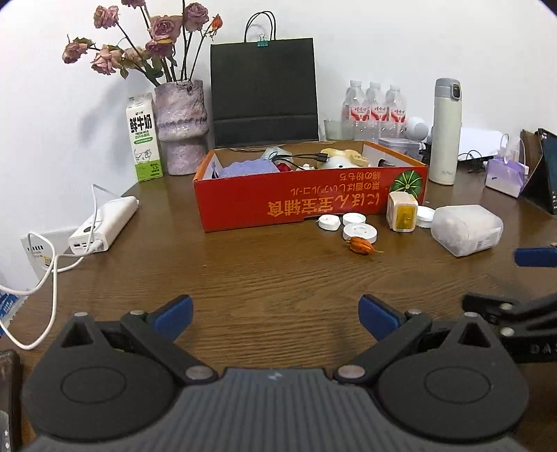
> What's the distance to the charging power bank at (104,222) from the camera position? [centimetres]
31.2
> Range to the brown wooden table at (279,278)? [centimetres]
23.9
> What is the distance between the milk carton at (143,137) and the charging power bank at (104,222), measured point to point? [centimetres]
34.8
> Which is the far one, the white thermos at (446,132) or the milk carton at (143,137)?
milk carton
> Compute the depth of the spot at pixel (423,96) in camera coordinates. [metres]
0.656
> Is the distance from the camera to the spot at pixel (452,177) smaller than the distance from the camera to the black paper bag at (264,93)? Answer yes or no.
yes
